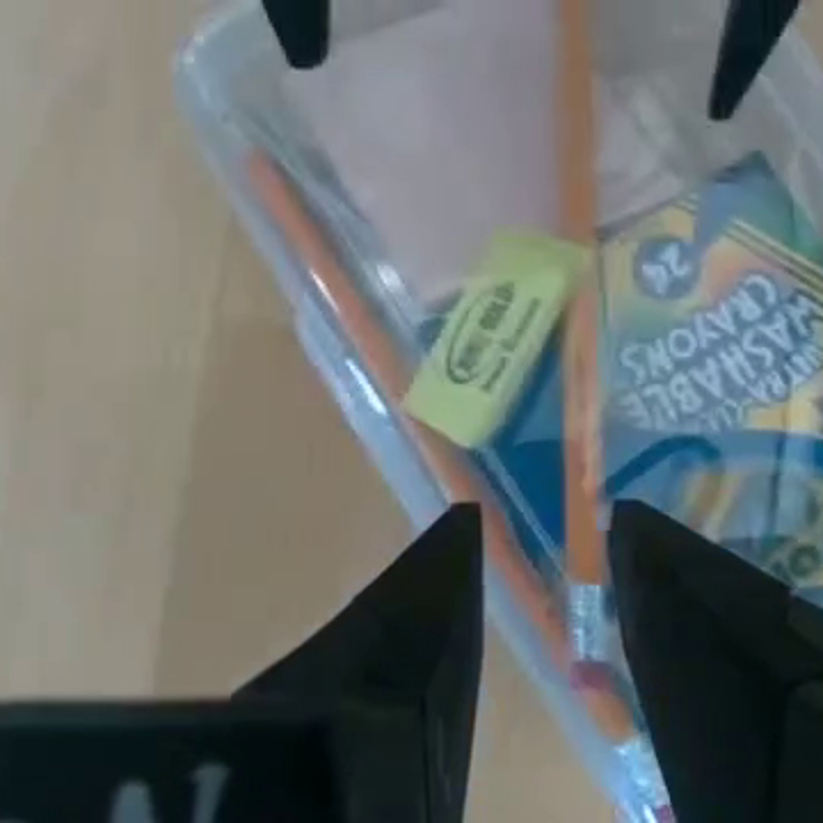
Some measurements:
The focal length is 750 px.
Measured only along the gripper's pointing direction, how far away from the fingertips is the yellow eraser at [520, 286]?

0.085 metres

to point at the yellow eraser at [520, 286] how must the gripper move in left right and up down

left by 0.001 metres, up by 0.021 metres

